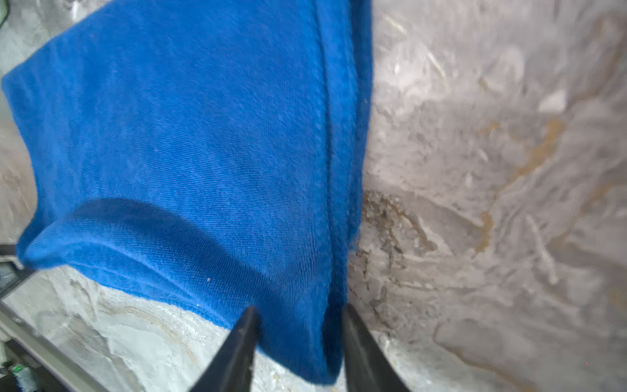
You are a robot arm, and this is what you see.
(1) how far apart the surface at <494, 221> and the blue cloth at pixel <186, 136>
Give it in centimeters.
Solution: ~13.8 centimeters.
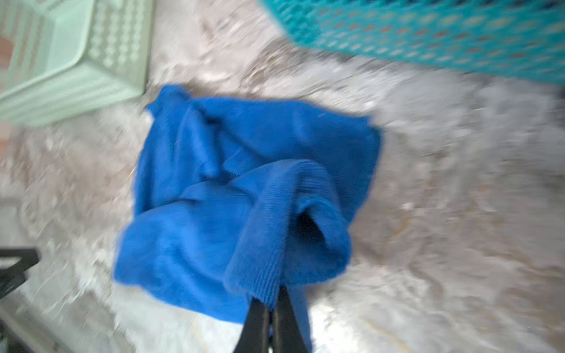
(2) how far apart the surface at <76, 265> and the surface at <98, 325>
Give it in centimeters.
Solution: ~9.2 centimeters.
